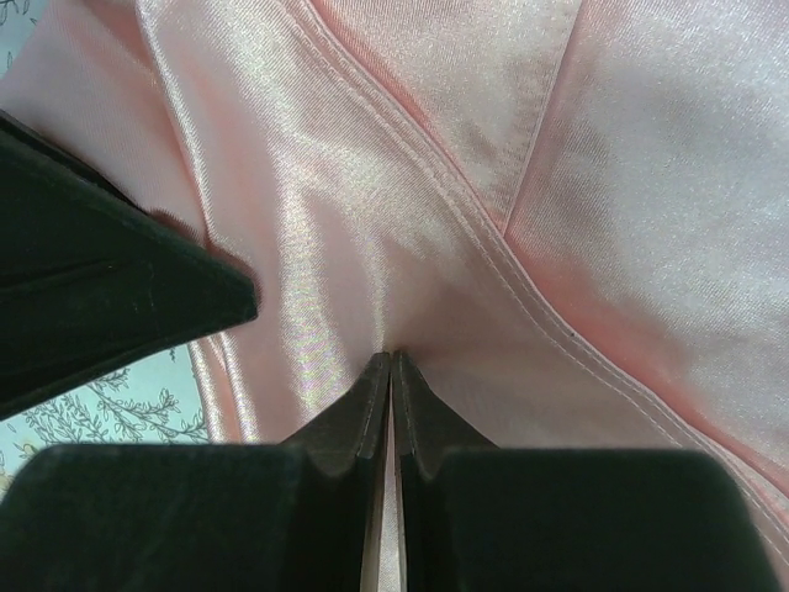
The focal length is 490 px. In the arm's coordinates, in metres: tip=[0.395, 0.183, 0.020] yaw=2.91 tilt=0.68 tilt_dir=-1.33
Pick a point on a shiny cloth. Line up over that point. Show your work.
Shiny cloth: pixel (527, 194)
Where the gripper would land: (390, 363)
Gap right in the image ~ 0.037 m
Gap up in the image ~ 0.052 m
Image right, in the arm's axes = (cos(yaw), sin(yaw)) = (cos(2.91), sin(2.91)) = (-0.973, 0.230)
Image up, in the arm's axes = (-sin(yaw), cos(yaw)) = (-0.230, -0.973)
Move = gap right * image right + gap up * image up = 0.037 * (-0.973, 0.230) + 0.052 * (-0.230, -0.973) = (-0.048, -0.042) m
Target = tip + move = (0.395, 0.183) + (-0.048, -0.042) = (0.347, 0.141) m
Length of the move = sqrt((-0.048)**2 + (-0.042)**2) = 0.064 m
Lined up already (within 0.02 m)? 0.064 >= 0.02, so no
